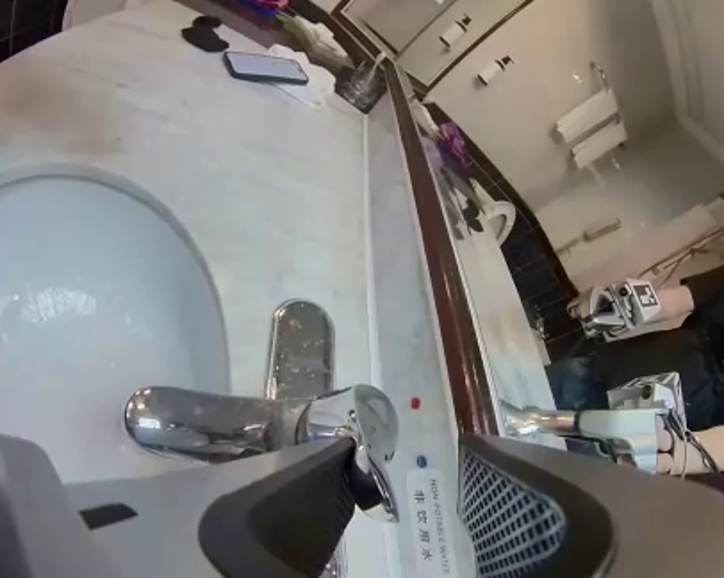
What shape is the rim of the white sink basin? The rim of the basin is rounded, curving like an oval.
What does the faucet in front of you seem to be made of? Shiny chrome-plated metal
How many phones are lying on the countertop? There is one phone lying on the countertop.
Is the point at (530, 345) nearer the camera than the faucet at (248, 421), or is it the reverse? the faucet at (248, 421)
